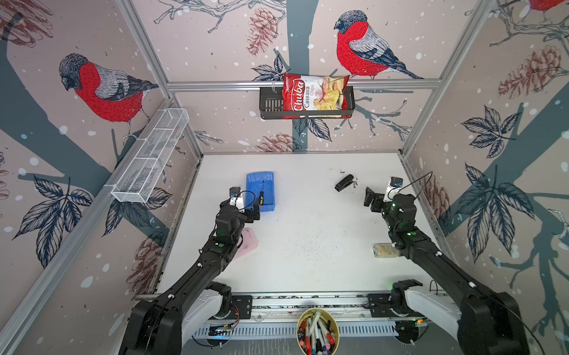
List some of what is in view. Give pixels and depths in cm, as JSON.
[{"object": "black stapler", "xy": [347, 181], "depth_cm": 106.0}, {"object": "red cassava chips bag", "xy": [300, 92], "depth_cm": 89.0}]
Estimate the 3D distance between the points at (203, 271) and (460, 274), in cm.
59.2
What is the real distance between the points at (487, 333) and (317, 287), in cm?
51.1
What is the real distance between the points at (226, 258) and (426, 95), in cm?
109.1
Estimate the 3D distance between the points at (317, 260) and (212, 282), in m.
0.392
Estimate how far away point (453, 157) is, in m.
0.886
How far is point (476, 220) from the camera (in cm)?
79.2
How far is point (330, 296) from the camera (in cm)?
77.9
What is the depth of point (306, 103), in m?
0.899
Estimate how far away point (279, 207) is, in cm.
101.9
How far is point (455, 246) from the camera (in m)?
0.904
